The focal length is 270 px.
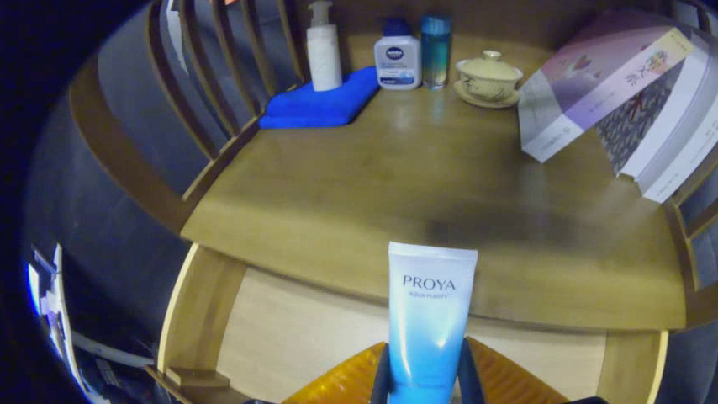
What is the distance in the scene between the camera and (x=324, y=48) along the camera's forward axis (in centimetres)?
32.4

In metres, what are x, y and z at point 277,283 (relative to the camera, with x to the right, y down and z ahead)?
(-0.114, 0.116, 0.333)

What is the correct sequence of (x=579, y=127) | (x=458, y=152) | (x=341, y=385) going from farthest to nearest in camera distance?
(x=458, y=152) > (x=579, y=127) > (x=341, y=385)

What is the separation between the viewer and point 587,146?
0.718ft

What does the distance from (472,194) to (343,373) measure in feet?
0.580

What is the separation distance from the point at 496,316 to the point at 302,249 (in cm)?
15.1

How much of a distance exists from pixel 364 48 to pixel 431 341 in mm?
428

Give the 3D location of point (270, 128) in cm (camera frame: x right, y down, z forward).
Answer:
(-12.5, -11.5, 34.2)

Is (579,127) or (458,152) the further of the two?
(458,152)

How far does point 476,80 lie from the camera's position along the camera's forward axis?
0.271m

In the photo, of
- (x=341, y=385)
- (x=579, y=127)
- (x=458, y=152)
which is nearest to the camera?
(x=341, y=385)

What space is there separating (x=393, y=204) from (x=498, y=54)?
24.8 cm

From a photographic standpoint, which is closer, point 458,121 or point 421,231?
point 421,231

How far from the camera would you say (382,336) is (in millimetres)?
268

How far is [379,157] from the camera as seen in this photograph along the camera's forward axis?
0.256 meters

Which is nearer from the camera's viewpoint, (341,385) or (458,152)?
(341,385)

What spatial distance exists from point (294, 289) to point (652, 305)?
38.4 centimetres

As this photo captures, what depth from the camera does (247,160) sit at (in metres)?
0.303

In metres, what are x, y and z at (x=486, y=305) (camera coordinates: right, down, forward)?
(0.078, 0.075, 0.146)

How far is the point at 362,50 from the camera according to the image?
360 millimetres

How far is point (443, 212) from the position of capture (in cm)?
20.1

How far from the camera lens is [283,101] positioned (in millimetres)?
335

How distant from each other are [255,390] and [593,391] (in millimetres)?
432
